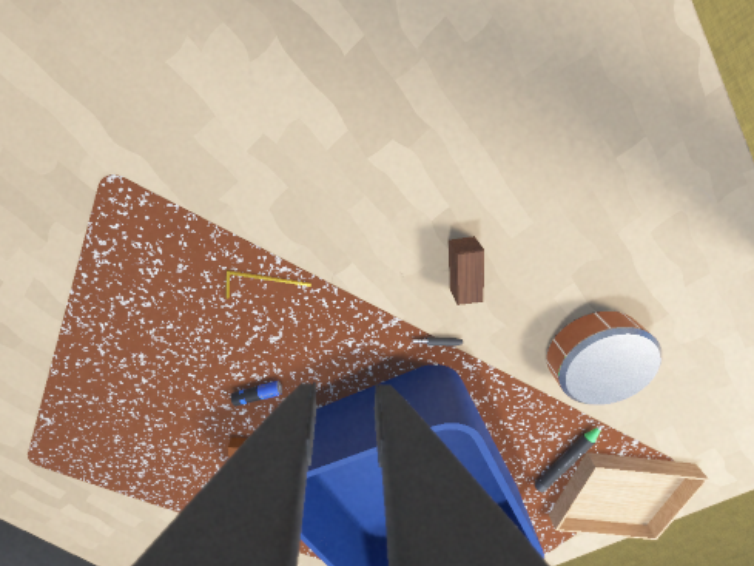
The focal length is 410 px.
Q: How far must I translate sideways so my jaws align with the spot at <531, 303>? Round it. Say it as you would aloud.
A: sixteen centimetres right
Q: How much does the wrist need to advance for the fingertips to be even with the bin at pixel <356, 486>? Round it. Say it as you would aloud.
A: twenty-three centimetres
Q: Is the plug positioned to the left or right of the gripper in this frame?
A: right
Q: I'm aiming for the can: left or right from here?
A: right
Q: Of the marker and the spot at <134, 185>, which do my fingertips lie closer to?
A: the spot at <134, 185>
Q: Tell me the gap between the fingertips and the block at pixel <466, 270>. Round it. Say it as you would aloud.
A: twenty-three centimetres
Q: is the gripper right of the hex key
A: yes
